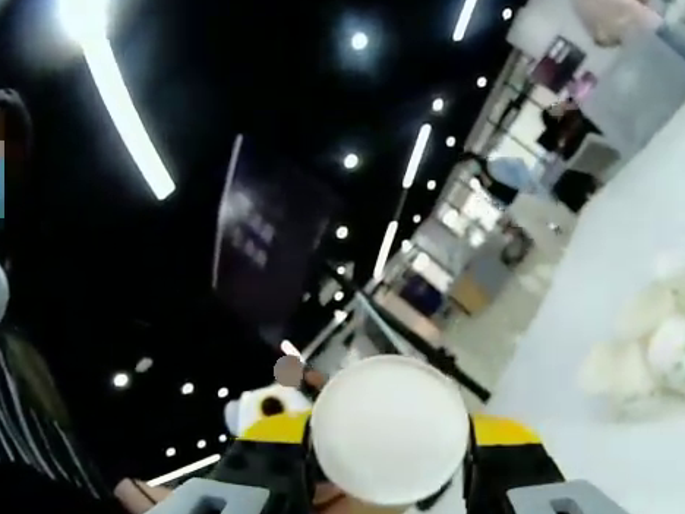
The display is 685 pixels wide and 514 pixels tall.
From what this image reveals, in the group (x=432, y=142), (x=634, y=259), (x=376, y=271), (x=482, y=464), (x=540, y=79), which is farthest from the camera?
(x=376, y=271)

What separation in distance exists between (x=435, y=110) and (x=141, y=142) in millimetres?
3994

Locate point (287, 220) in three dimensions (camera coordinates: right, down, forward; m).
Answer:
(-0.133, -0.088, 0.738)

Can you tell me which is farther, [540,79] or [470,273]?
[470,273]

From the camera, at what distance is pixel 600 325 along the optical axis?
386mm

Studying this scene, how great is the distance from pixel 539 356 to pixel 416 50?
3715mm

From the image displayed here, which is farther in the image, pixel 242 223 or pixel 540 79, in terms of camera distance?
pixel 540 79

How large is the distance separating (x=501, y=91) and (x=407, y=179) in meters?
2.510

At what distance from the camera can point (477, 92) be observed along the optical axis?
14.700 ft

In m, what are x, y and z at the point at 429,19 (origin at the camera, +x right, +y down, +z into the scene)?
(0.886, -2.831, 2.776)

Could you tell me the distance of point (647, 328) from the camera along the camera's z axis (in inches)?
7.40

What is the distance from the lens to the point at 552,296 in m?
0.704

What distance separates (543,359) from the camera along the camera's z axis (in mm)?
513

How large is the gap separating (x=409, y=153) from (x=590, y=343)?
446.0cm

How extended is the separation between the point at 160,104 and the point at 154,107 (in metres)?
0.049

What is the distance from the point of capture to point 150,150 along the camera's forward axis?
1.465 m

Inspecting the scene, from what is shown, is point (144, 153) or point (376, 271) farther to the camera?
point (376, 271)

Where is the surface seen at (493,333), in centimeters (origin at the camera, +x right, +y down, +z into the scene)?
(197.2, 99.2, 364.5)

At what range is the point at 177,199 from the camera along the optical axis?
2395 millimetres

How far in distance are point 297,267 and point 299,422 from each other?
69.6cm

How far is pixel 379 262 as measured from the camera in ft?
18.635

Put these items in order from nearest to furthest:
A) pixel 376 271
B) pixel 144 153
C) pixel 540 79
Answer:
pixel 144 153 → pixel 540 79 → pixel 376 271

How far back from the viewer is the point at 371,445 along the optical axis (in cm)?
8.5
